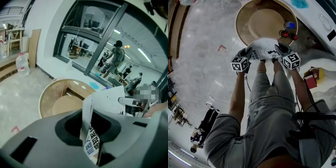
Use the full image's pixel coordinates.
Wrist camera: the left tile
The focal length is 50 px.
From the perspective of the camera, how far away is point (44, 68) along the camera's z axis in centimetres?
94.3

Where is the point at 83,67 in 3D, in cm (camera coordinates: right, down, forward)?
(-1.2, -36.4, 107.7)

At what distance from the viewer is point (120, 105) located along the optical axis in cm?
18.0

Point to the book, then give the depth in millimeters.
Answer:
(113,101), 179 millimeters

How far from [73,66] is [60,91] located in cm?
62.8

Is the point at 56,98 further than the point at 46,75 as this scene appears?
No

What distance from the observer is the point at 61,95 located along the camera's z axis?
72.0 cm

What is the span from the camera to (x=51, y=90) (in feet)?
1.457

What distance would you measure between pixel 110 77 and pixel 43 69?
2048 mm

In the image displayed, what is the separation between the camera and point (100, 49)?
63.6cm

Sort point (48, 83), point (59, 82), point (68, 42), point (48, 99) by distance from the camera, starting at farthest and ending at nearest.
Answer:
point (68, 42) → point (48, 83) → point (59, 82) → point (48, 99)

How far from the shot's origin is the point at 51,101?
1.517ft

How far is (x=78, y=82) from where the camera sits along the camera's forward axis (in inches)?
25.53

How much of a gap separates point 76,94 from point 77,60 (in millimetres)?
2821

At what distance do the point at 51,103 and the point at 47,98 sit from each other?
4.26 inches

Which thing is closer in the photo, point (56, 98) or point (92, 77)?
point (56, 98)

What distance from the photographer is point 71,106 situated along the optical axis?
1.973 feet

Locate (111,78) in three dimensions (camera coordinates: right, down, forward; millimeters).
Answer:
(928, -174, 1520)
